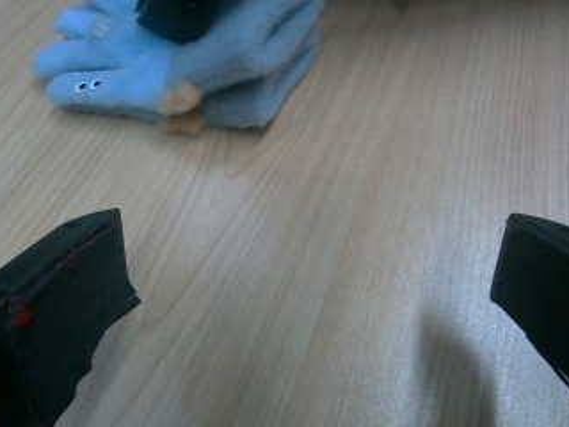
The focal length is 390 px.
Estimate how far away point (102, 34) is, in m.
0.17
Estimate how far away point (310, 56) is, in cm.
16.9
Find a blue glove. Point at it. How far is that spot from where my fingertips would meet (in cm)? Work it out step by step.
Where the fingertips would meet: at (306, 239), depth ~ 11.4 cm
Blue glove: at (120, 72), depth ~ 16.3 cm
Ahead = object depth - fingertip depth = 16.3 - 11.4 = 4.9 cm
Right of the fingertips ~ -7.5 cm
Down from the fingertips ~ -6.8 cm
Straight-line distance = sqrt(ahead**2 + right**2 + down**2) = sqrt(4.9**2 + (-7.5)**2 + (-6.8)**2) = 11.2 cm
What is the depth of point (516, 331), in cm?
10.7
